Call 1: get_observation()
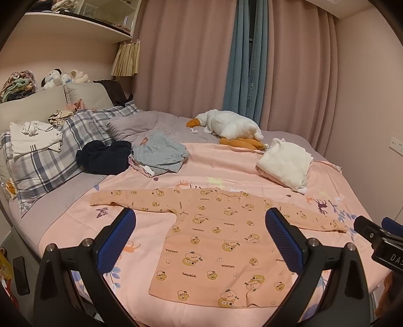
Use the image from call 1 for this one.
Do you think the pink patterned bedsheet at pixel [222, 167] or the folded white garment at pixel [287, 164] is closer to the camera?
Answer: the folded white garment
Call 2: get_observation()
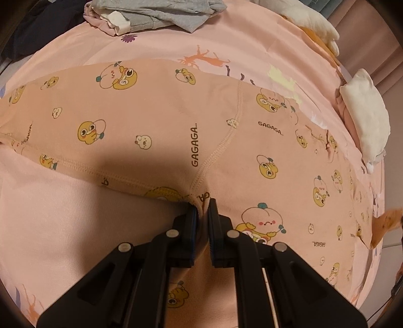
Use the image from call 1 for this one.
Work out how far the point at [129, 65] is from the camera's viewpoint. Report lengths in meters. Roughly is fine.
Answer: 1.27 m
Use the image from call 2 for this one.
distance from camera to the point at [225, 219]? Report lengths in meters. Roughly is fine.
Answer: 0.09 m
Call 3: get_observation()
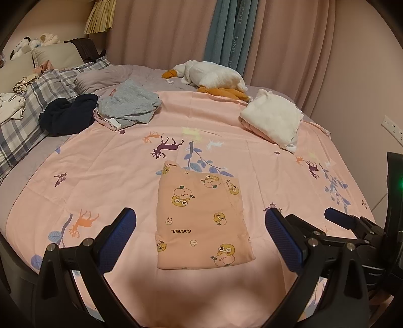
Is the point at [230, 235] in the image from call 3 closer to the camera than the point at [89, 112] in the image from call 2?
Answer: no
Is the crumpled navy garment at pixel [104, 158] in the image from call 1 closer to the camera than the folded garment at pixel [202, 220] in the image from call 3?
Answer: no
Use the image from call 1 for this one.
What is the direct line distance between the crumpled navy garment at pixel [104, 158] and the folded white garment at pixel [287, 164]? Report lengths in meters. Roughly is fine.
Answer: 0.90 m
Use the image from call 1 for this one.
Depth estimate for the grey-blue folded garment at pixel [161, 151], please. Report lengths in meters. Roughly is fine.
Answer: 0.79 m
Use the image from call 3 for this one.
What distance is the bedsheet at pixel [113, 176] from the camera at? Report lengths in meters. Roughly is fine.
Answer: 0.36 m
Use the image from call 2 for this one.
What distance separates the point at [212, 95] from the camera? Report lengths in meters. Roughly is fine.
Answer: 0.15 m
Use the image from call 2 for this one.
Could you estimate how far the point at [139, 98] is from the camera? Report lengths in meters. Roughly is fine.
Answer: 0.12 m
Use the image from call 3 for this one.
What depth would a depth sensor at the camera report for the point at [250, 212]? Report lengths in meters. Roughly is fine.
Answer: 0.35 m
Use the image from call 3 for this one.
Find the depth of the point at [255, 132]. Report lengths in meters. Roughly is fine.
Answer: 0.66 m
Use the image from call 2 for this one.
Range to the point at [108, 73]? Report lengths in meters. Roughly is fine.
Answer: 0.12 m
